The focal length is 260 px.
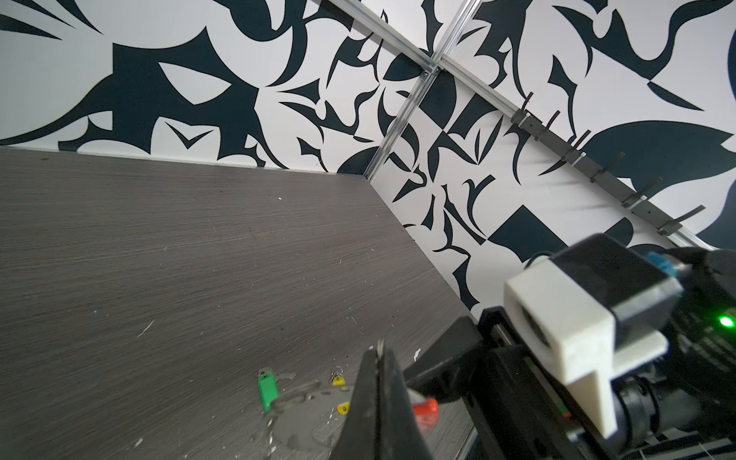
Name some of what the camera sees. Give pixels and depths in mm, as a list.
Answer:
- green key [265,392]: 348 mm

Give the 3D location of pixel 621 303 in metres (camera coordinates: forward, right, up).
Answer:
(0.081, 0.077, -0.025)

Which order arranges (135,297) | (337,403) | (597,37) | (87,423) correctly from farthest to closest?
(597,37) > (135,297) > (87,423) > (337,403)

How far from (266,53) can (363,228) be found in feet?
1.478

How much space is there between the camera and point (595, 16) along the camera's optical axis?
58.6 centimetres

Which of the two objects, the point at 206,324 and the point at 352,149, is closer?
the point at 206,324

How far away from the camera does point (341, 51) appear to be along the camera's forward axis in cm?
63.3

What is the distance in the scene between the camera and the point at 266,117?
63.2 centimetres

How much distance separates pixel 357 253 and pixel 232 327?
32.6 centimetres

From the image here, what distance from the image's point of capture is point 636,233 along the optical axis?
1.855ft

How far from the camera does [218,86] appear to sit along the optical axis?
52.7 cm

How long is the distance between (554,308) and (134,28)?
632 mm

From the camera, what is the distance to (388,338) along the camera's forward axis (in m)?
0.524

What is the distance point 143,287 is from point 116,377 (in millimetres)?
109

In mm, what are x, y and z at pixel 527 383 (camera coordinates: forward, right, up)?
(137, 80, -82)

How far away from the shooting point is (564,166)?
0.638 metres

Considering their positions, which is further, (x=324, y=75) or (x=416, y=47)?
(x=416, y=47)

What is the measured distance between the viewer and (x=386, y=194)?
100.1cm
